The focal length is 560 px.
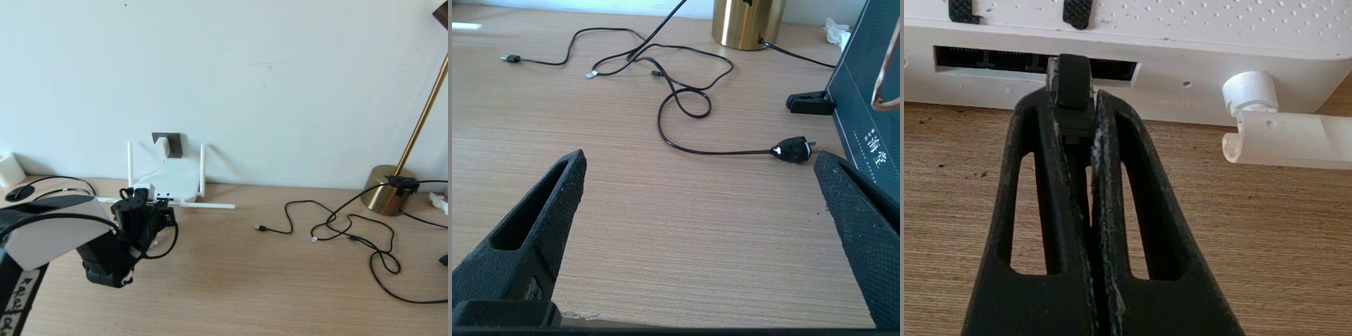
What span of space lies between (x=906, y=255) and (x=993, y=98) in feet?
0.179

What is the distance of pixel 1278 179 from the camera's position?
18.5 cm

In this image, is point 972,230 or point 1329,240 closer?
point 972,230

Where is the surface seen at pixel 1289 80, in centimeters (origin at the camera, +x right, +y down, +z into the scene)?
(4.6, -2.6, 17.3)

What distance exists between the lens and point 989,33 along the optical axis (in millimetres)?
144

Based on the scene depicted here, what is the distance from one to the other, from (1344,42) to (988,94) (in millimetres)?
105

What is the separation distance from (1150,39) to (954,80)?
0.193ft

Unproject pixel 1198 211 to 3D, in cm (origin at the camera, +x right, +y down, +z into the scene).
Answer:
(2.0, 1.3, 17.3)

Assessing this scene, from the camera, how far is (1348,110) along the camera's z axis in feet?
0.679

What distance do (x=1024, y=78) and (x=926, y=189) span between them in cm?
4.4

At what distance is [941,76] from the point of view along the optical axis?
0.516 feet

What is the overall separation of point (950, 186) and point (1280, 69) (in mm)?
101

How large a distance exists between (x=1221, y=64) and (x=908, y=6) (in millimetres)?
90

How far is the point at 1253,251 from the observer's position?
0.170 meters

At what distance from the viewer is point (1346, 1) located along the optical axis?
6.97 inches

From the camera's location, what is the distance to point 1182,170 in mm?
179

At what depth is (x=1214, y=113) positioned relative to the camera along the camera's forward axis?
0.184 meters

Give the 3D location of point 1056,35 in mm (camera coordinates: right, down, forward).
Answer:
(-20, -36, 149)

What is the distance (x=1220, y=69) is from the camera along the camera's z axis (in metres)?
0.166
